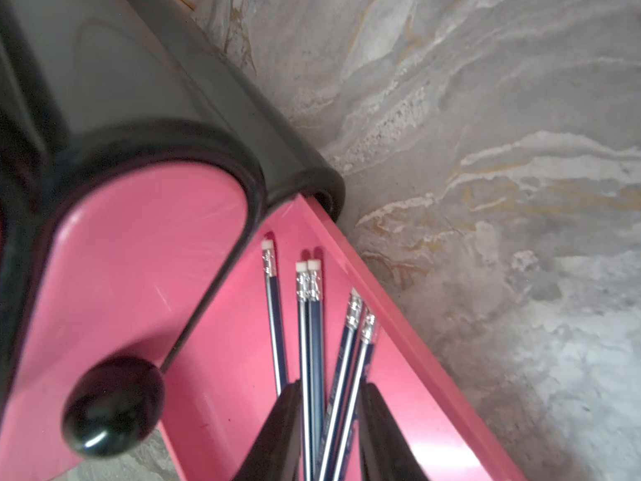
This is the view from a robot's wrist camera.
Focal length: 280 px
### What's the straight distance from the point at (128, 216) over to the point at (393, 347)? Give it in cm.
11.5 centimetres.

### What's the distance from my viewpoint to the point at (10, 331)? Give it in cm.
7.1 centimetres.

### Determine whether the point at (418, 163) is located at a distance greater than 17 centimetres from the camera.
No.

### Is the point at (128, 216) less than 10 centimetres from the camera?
Yes.

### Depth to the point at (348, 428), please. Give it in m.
0.142 metres.

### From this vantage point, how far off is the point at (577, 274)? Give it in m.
0.102 metres.

